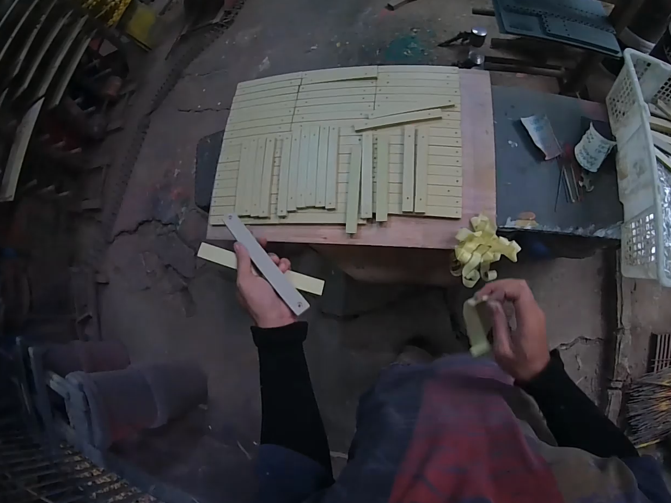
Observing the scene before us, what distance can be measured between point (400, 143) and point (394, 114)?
69 millimetres

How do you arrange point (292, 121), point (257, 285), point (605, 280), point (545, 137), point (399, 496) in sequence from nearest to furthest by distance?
point (399, 496) < point (257, 285) < point (545, 137) < point (292, 121) < point (605, 280)

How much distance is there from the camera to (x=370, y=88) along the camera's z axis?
665 mm

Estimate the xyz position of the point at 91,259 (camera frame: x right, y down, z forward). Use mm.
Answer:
(-1999, 49, 2183)

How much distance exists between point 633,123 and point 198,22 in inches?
117.54

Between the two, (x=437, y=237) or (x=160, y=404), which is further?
(x=160, y=404)

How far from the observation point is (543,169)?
563 millimetres

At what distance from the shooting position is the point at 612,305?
41.78 inches

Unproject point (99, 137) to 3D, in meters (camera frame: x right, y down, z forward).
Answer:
(-2.222, -1.033, 2.386)

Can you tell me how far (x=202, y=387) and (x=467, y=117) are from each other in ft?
6.055

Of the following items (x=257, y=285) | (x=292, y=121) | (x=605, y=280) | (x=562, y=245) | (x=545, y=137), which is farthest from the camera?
(x=605, y=280)

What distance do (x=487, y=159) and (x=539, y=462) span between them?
545mm

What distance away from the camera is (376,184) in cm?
62.2

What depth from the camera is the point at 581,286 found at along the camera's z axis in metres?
1.153

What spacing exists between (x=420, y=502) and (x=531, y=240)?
113.4 cm

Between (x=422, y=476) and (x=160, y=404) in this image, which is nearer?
(x=422, y=476)

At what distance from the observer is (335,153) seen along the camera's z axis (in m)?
0.652

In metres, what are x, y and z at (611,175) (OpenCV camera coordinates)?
(0.567, -0.168, 0.510)

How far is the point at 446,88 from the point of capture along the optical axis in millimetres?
614

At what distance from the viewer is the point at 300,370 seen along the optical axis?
394 mm

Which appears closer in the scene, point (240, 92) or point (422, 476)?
point (422, 476)

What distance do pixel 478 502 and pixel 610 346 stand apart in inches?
57.08

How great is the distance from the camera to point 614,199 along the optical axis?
1.668 feet
